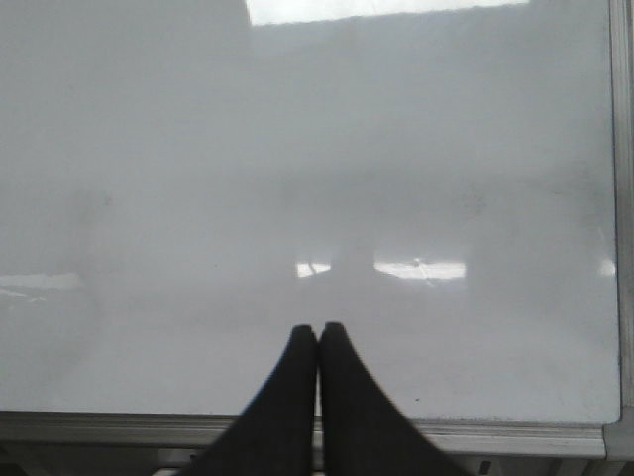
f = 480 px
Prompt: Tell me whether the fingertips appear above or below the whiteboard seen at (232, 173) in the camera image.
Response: The fingertips appear below the whiteboard seen at (232, 173) in the camera image.

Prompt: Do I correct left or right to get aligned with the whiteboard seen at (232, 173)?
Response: Left!

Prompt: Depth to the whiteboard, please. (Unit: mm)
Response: 302 mm, roughly.

